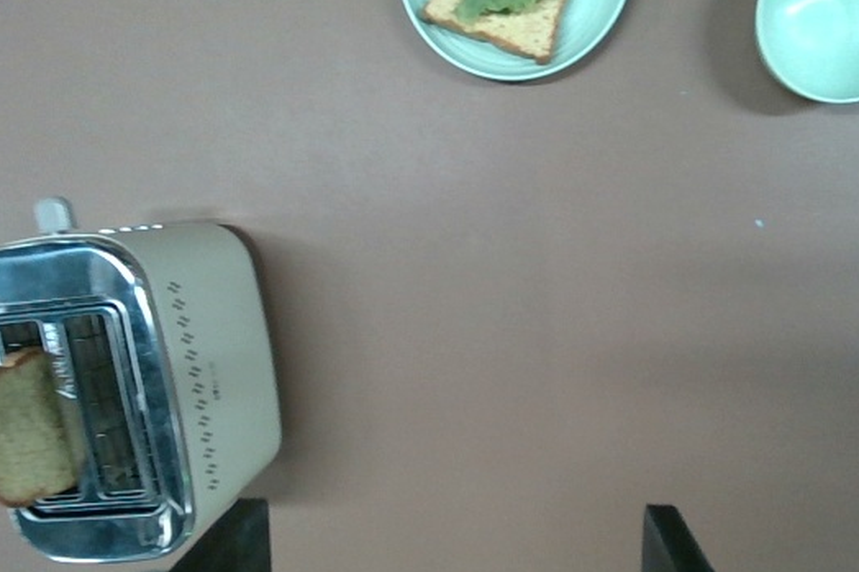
In order to align with the toaster @ (148, 320), should the arm translate left or right?
(1) right
(2) left
(2)
Please tell me if, in the camera image, the end effector must shift up or down to be aimed at the toaster @ (148, 320).
(1) down
(2) up
(2)
Is the toaster @ (148, 320) still farther away than 5 in along the line the tool tip is pointing?
(1) Yes
(2) No
(1)
